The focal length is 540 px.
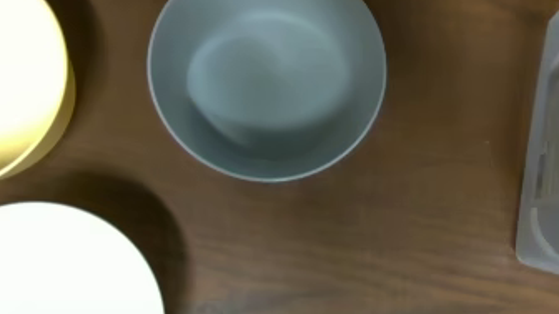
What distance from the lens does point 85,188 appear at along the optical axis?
1.037ft

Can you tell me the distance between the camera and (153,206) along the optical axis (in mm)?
314

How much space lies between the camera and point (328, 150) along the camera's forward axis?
0.291 metres

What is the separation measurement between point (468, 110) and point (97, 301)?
0.240 meters

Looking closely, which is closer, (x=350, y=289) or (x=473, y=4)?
(x=350, y=289)

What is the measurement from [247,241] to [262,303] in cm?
3.6

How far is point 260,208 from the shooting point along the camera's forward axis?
314 mm

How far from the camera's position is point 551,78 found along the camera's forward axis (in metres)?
0.302

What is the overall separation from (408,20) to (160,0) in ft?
0.488

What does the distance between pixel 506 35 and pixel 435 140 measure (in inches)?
3.34

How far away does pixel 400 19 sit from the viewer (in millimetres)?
332

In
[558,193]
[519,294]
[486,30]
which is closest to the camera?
[558,193]

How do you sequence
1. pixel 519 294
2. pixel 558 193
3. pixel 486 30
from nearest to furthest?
pixel 558 193 → pixel 519 294 → pixel 486 30

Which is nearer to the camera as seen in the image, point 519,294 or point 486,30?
point 519,294

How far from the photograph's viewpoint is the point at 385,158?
318 millimetres

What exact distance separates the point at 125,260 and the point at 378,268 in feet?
0.448

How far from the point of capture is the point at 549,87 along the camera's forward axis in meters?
0.302

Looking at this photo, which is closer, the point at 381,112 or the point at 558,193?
the point at 558,193

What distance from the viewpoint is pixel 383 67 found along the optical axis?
0.277 m

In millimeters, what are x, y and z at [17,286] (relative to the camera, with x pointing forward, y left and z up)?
(306, 137, -69)

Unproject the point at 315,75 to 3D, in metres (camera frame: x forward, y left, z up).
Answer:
(0.324, -0.022, 0.048)

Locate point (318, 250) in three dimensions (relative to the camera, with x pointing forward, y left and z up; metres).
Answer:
(0.310, -0.023, -0.054)

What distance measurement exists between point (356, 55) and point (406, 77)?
1.59 inches
